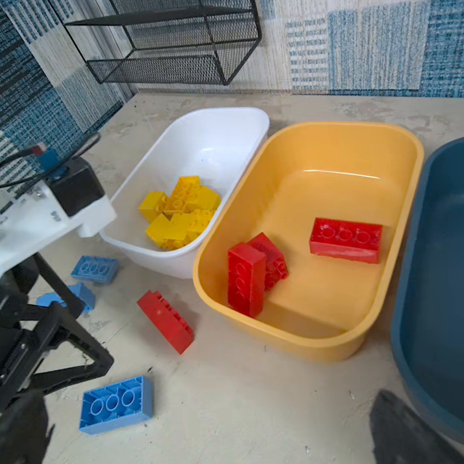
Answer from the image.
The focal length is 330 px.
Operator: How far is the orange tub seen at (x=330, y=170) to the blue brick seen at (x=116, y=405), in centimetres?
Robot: 34.3 cm
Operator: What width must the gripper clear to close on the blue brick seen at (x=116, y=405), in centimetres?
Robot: 4.0 cm
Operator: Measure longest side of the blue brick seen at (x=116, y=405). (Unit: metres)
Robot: 0.071 m
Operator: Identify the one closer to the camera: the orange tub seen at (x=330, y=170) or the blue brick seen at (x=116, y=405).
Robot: the blue brick
